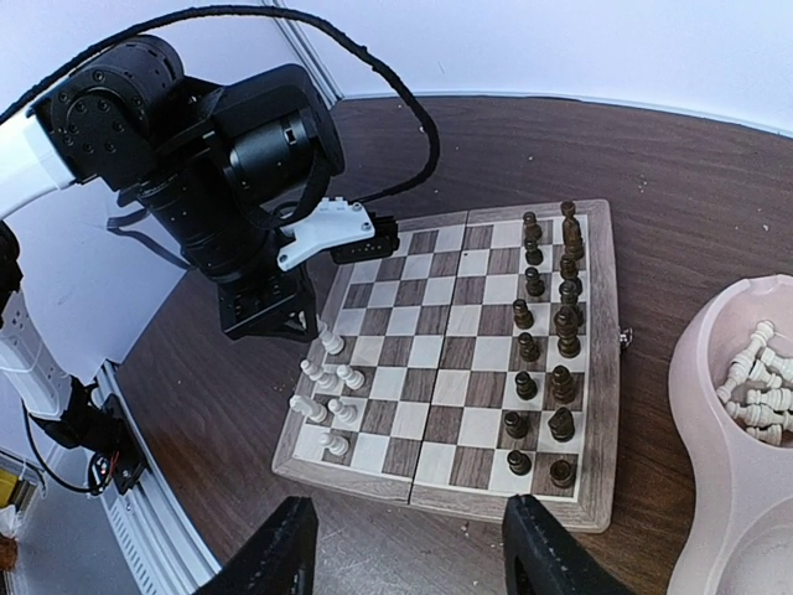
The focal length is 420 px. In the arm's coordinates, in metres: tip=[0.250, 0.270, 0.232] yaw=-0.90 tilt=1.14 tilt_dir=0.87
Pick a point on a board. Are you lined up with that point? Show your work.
Board: at (423, 315)
Where the gripper would land if lowered straight down: (540, 551)
Gap right in the picture ≈ -0.068 m
Gap up in the picture ≈ 0.209 m
Picture right, in the arm's axes = (cos(yaw), sin(yaw)) = (cos(-0.90), sin(-0.90)) = (0.622, -0.783)
Picture up, in the arm's axes = (-sin(yaw), cos(yaw)) = (0.783, 0.622)
Move = gap right * picture right + gap up * picture up = -0.068 * (0.622, -0.783) + 0.209 * (0.783, 0.622) = (0.121, 0.183) m
New position = tip + move = (0.250, 0.270) + (0.121, 0.183) = (0.371, 0.453) m
Distance to move = sqrt(0.121^2 + 0.183^2) = 0.219 m
Lined up (within 0.02 m)? 0.219 >= 0.02, so no
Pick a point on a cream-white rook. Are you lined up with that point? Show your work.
Cream-white rook: at (304, 405)
Where the gripper would land if lowered straight down: (540, 551)
Gap right in the picture ≈ -0.169 m
Gap up in the picture ≈ 0.128 m
Picture right, in the arm's axes = (cos(yaw), sin(yaw)) = (cos(-0.90), sin(-0.90)) = (0.622, -0.783)
Picture up, in the arm's axes = (-sin(yaw), cos(yaw)) = (0.783, 0.622)
Move = gap right * picture right + gap up * picture up = -0.169 * (0.622, -0.783) + 0.128 * (0.783, 0.622) = (-0.005, 0.212) m
New position = tip + move = (0.250, 0.270) + (-0.005, 0.212) = (0.245, 0.482) m
Distance to move = sqrt((-0.005)^2 + 0.212^2) = 0.212 m
Lined up (within 0.02 m)? 0.212 >= 0.02, so no
